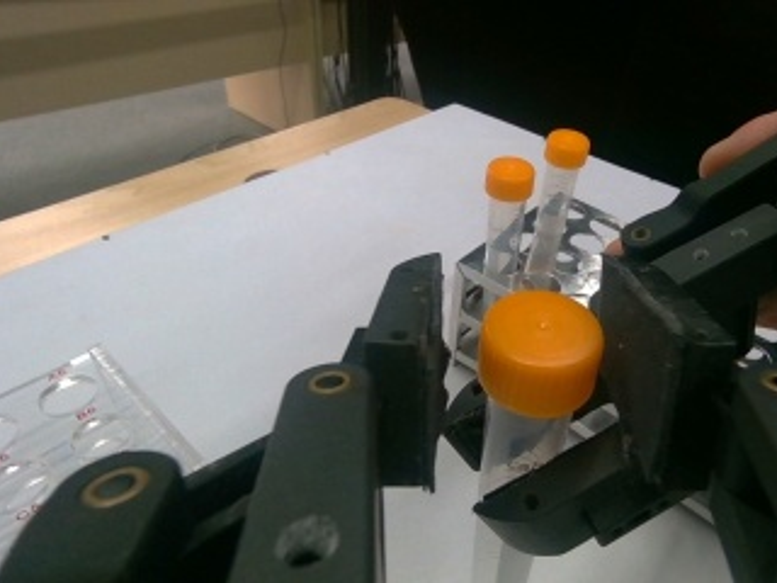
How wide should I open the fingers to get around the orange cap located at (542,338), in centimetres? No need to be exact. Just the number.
2
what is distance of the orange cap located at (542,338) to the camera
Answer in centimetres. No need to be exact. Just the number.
8
